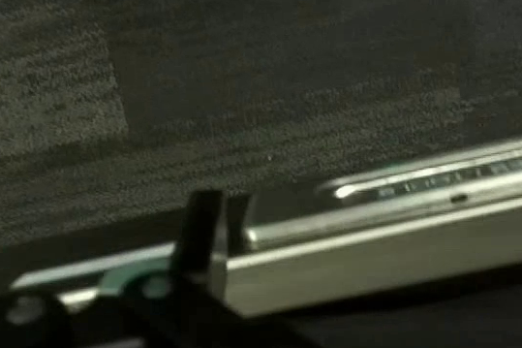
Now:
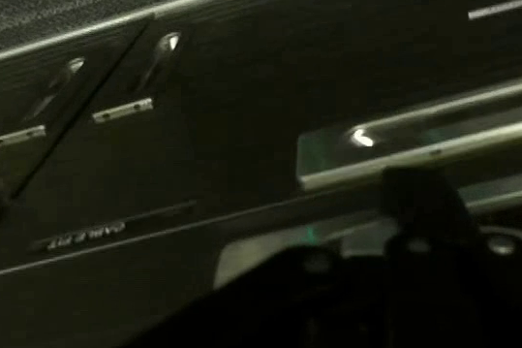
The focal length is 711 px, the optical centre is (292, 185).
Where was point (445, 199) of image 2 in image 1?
on the gripper
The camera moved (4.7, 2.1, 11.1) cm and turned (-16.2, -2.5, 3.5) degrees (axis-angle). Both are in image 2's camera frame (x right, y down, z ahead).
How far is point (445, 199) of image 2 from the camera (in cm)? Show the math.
Same point in image 1: it moves with the camera, so can't triangulate
Estimated depth ≈ 14.9 cm
